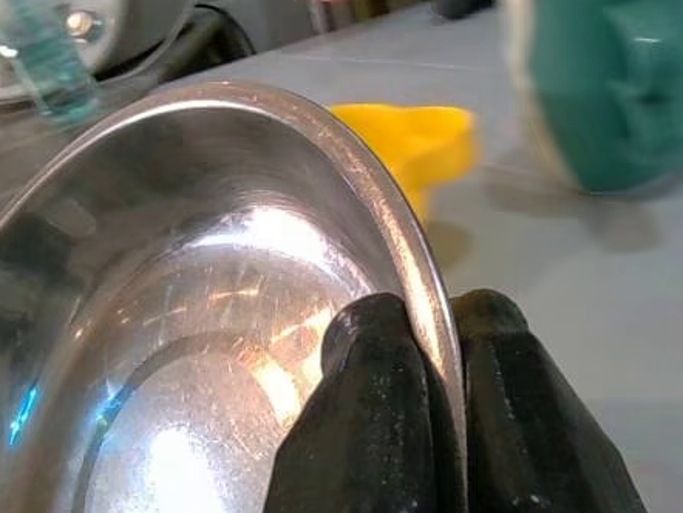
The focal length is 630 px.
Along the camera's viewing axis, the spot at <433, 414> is 7.1 centimeters out.
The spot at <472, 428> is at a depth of 6.7 centimeters.
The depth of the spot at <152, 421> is 15.2 centimeters.
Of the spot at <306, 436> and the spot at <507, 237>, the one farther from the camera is the spot at <507, 237>.
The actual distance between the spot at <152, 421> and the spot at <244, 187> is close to 6.0 centimeters.
